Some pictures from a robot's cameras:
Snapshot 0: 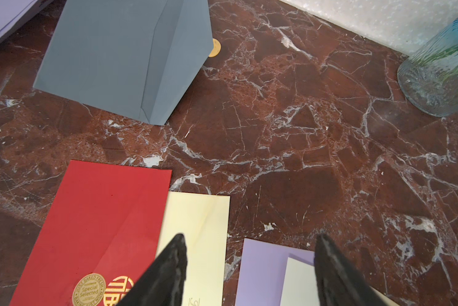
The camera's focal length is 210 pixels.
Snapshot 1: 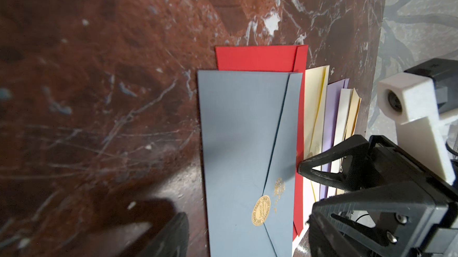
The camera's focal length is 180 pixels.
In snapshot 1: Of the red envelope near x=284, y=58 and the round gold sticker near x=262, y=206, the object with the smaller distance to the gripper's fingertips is the round gold sticker.
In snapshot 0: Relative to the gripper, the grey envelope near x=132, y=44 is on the left.
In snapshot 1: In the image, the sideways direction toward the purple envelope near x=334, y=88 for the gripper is right.
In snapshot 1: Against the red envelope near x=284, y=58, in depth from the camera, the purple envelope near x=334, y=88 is farther.
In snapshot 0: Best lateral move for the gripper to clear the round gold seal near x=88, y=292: right.
